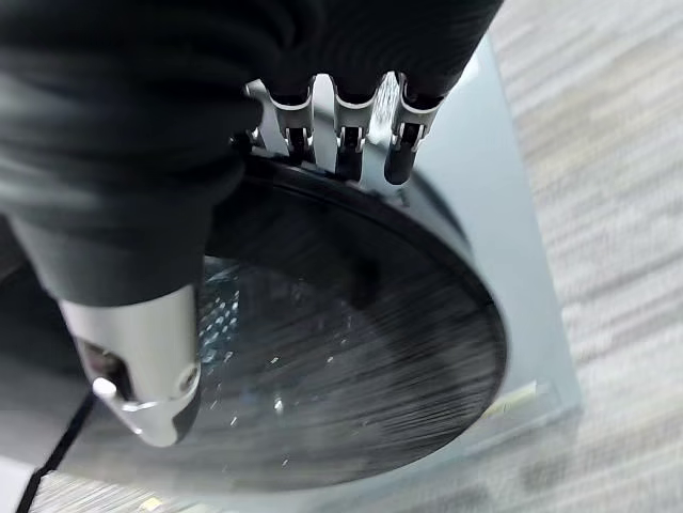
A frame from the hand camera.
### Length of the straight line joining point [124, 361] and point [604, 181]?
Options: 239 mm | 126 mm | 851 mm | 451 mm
851 mm

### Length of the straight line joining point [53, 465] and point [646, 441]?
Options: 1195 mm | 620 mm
620 mm

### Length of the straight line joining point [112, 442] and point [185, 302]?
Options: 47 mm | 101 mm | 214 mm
214 mm

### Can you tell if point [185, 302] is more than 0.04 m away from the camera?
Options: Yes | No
Yes

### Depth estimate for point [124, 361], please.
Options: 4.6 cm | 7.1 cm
7.1 cm

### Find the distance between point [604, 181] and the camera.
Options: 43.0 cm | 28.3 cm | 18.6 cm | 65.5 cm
65.5 cm

